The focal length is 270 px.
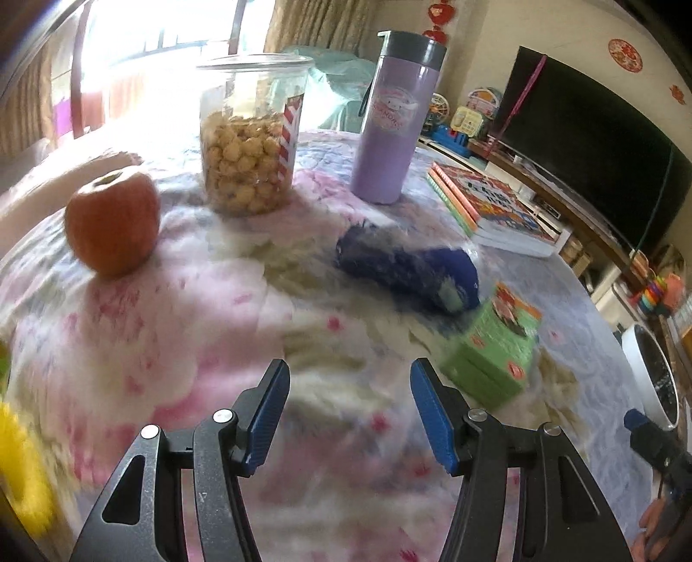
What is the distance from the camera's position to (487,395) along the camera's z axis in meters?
0.13

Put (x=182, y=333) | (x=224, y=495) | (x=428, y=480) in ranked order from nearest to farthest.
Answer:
1. (x=224, y=495)
2. (x=428, y=480)
3. (x=182, y=333)

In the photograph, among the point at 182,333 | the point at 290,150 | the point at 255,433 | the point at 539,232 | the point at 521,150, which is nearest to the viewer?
the point at 255,433

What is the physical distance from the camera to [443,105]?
52.16 inches

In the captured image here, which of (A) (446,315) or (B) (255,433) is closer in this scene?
(B) (255,433)

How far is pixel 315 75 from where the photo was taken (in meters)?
1.27

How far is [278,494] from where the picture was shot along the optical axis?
9.3cm

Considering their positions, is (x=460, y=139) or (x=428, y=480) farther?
(x=460, y=139)

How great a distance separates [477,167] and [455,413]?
1551 millimetres

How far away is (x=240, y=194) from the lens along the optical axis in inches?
8.11

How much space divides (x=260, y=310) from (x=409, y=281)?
0.311ft

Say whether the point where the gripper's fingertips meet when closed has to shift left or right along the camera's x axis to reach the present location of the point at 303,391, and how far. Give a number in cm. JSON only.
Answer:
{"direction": "left", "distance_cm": 2.3}

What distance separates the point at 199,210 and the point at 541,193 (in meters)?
1.44

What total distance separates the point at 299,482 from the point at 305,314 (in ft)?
0.32

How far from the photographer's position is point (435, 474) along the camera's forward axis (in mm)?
108

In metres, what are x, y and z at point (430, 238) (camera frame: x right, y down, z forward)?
(0.080, -0.057, 0.250)

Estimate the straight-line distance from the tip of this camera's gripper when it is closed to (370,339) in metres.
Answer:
0.03

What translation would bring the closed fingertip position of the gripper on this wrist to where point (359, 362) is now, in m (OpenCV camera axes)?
(0.005, 0.002, 0.014)

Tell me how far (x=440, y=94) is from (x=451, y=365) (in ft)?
6.65

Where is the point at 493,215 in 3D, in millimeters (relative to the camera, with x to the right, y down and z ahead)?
(164, -93, 264)

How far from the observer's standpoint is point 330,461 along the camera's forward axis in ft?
0.35

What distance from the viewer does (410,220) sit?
0.26m

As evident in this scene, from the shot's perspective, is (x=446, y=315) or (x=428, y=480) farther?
(x=446, y=315)

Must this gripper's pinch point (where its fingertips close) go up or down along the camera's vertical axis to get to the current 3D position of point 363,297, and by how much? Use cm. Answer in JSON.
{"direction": "up", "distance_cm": 3.5}

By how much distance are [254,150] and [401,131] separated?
0.14m

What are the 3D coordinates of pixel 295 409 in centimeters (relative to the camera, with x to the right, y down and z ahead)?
(-2.6, 5.4, 11.9)

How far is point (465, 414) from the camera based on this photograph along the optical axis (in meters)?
0.07
